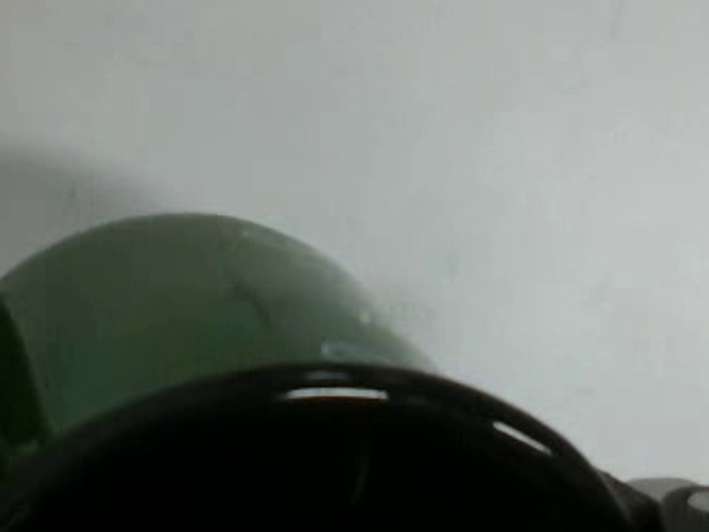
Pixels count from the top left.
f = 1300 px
Please give distance of the spot at pixel [93, 1] from the spot at pixel [201, 7].
A) 2.2 centimeters
B) 1.2 centimeters
C) 0.7 centimeters
Answer: A
I'd like the distance from the camera to the spot at pixel [684, 322].
A) 15.9 centimeters
B) 8.4 centimeters
C) 29.9 centimeters
Answer: C
dist the spot at pixel [74, 26] to the spot at pixel [641, 343]?
A) 14.2 centimeters
B) 21.6 centimeters
C) 9.4 centimeters
Answer: A
distance camera the spot at pixel [74, 26]
A) 80.9 centimeters
B) 56.2 centimeters
C) 39.0 centimeters
D) 27.1 centimeters
Answer: D
The spot at pixel [684, 322] to the spot at pixel [179, 115], how far?
A) 39.6 centimeters
B) 12.1 centimeters
C) 21.9 centimeters
D) 6.7 centimeters
Answer: B
Along the viewing direction, how far away is the spot at pixel [201, 7]?
A) 12.9 centimeters
B) 27.4 centimeters
Answer: B
What's the camera's distance to the spot at pixel [641, 343]?
A) 29.8 centimeters
B) 57.3 centimeters
Answer: A
